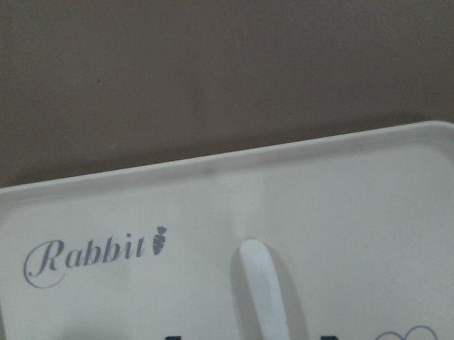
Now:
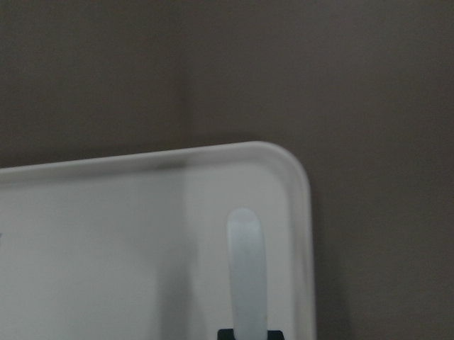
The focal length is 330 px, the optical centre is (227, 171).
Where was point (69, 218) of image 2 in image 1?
[218, 213]
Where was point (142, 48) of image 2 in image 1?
[286, 36]
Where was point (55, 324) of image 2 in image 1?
[208, 321]
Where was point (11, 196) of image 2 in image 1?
[160, 193]
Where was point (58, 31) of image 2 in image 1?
[200, 23]
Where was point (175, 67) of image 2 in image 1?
[319, 55]
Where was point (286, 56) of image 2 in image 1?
[432, 37]
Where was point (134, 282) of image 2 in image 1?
[286, 277]
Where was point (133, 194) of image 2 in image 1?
[282, 187]
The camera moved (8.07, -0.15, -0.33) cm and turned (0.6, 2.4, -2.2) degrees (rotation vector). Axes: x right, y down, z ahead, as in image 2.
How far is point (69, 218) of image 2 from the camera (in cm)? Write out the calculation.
Match in image 1: (218, 213)
Lens distortion: small
With the camera's turn undone = (218, 213) rotated by (-0.6, -2.4, 2.2) degrees = (202, 216)
Parallax in x = 202 - 69 = 133 px
Pixels from centre = 202 - 227 = -25 px
Depth = (focal length × move right - pixels from centre × move ahead) / parallax = (330 × 8.07 - (-25) × (-0.33)) / 133 = (2663.1 - 8.25) / 133 = 2654.85 / 133 = 20.0 cm
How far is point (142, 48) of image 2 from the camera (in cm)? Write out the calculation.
Match in image 1: (286, 36)
Lens distortion: small
With the camera's turn undone = (286, 36) rotated by (-0.6, -2.4, 2.2) degrees = (277, 43)
Parallax in x = 277 - 142 = 135 px
Pixels from centre = 277 - 227 = 50 px
Depth = (focal length × move right - pixels from centre × move ahead) / parallax = (330 × 8.07 - 50 × (-0.33)) / 135 = (2663.1 - (-16.5)) / 135 = 2679.6 / 135 = 19.8 cm
